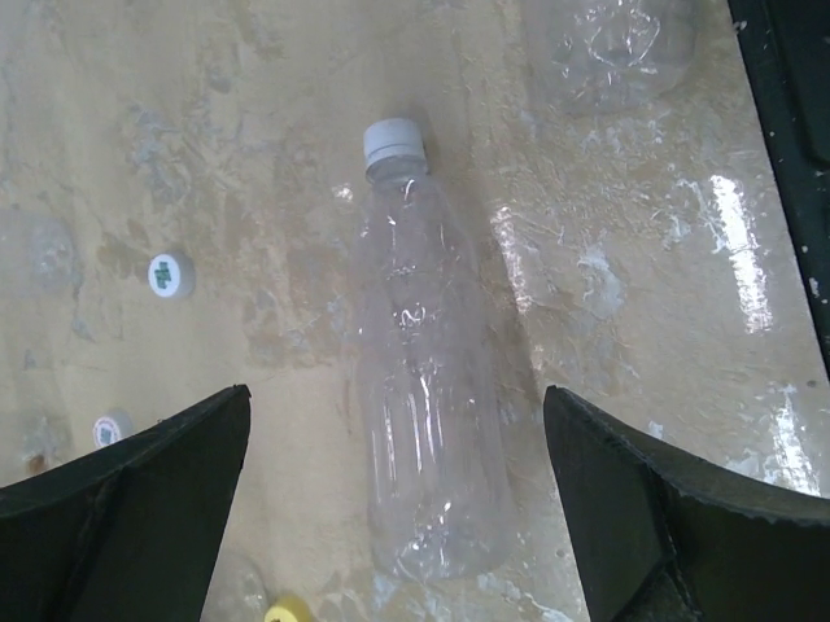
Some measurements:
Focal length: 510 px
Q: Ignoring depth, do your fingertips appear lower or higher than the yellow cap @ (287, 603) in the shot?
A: higher
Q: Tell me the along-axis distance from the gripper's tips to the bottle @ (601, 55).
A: 117mm
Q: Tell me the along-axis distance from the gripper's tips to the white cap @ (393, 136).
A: 149mm
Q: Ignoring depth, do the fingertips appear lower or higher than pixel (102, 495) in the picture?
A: higher
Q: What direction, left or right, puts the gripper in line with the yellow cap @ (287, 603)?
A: left
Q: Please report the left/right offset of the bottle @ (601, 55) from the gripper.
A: right by 76mm
